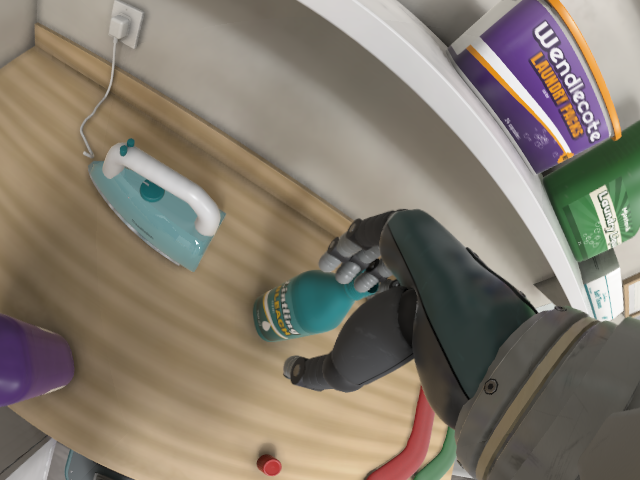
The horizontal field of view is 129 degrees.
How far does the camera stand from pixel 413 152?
453 millimetres

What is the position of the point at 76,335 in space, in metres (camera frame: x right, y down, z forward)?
(-0.364, 0.143, 0.298)

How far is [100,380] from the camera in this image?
29.5 centimetres

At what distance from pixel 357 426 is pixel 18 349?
58.3 cm

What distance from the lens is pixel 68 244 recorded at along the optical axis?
334mm

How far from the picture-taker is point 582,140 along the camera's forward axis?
7.14 inches

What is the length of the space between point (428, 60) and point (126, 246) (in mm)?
479

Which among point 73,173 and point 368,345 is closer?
point 368,345

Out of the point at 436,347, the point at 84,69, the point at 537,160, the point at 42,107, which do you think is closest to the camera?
the point at 436,347

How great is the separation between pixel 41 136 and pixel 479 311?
683 mm

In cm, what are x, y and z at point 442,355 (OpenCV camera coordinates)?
(3.4, 3.2, 6.9)

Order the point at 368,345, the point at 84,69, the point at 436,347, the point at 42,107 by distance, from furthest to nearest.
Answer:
the point at 84,69
the point at 42,107
the point at 368,345
the point at 436,347

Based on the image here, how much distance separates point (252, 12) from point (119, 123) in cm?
35.7

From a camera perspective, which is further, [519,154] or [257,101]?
[257,101]

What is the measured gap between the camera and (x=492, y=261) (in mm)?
608

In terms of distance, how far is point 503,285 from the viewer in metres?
0.076

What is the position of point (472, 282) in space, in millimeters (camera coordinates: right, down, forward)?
(47, 13, 78)

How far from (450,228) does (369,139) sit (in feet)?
0.878

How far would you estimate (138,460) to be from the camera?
0.272m

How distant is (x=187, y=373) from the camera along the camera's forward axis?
380mm

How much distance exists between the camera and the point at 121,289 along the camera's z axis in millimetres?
369

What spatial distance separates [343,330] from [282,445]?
449mm
